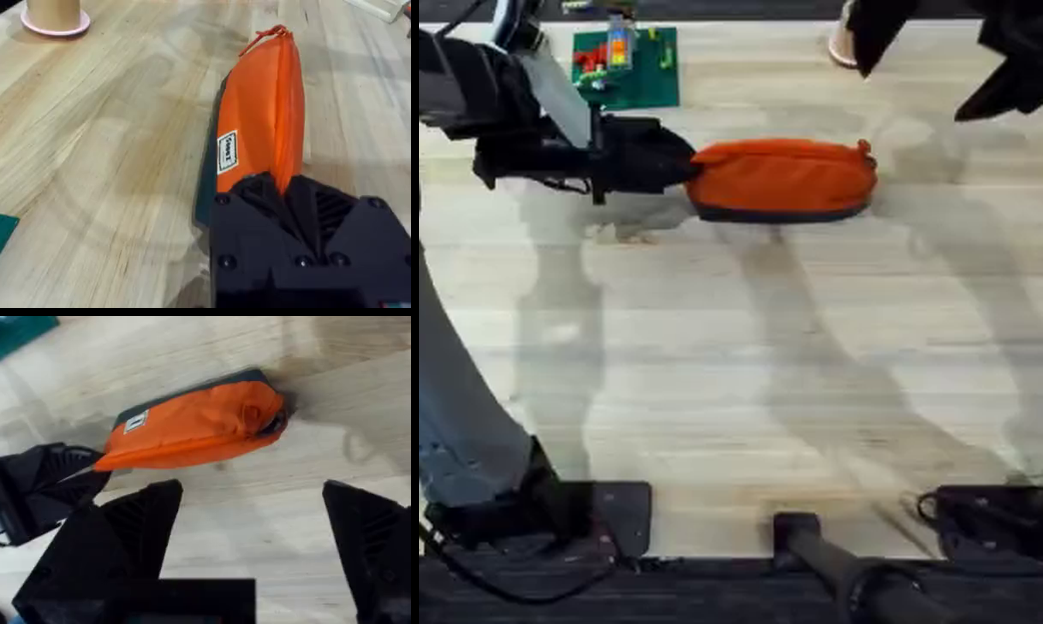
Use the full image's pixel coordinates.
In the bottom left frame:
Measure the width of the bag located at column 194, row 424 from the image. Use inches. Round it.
Roughly 3 inches.
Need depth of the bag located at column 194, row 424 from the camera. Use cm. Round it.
Its depth is about 30 centimeters.
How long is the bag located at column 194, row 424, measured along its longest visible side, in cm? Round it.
Somewhere around 21 centimeters.
